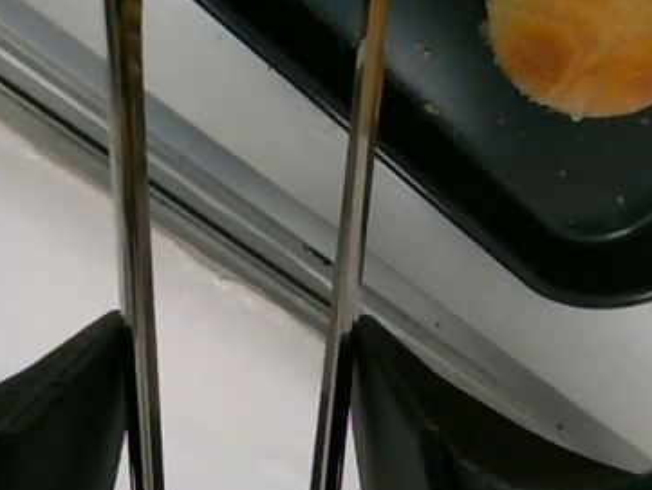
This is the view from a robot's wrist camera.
**Question:** Where along the depth axis is the point at (506, 28), counting from the camera (mm)? Leave out the unit.
**Answer:** 203

**Question:** Can you tell how much farther the camera is from the point at (405, 310) than from the point at (475, 91) (mm)? Leave out the unit.
**Answer:** 66

**Question:** Taking depth into account, what's the distance between the point at (475, 91) and the point at (17, 46) (mm)? Leave out the unit.
**Answer:** 163

**Question:** Which of the point at (174, 295) and the point at (17, 46) is at the front, depth-wise?
**Answer:** point at (17, 46)

**Question:** camera to the point at (33, 297) distance pls
I need it in mm. Leave out the unit.
**Answer:** 311

**Question:** In this picture, how far from the camera is the point at (0, 302) (mm)? Leave out the unit.
**Answer:** 315

